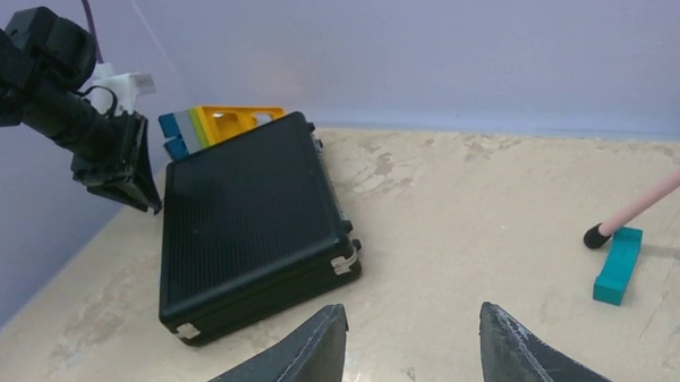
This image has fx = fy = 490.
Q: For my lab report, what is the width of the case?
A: Around 21 cm across.
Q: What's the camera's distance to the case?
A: I'd say 52 cm.
